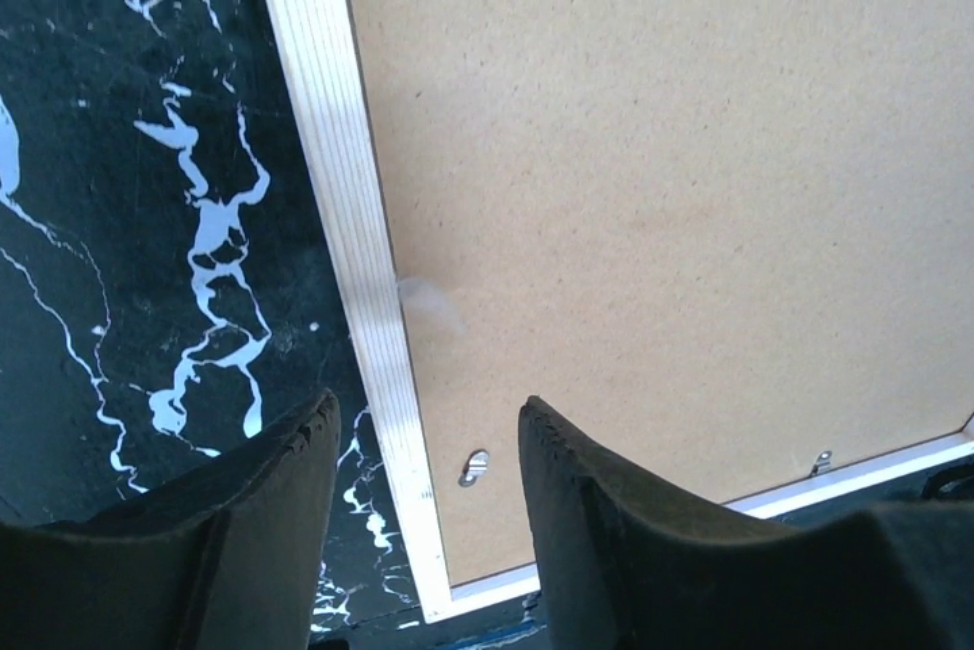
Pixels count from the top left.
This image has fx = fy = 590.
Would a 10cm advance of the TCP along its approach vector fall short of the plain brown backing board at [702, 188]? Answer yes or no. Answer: no
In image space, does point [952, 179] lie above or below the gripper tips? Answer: above
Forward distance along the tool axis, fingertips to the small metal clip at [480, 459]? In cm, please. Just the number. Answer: 2.7
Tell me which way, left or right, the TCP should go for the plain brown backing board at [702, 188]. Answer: right
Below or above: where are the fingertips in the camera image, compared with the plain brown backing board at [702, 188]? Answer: below
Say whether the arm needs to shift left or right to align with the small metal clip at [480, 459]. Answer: right
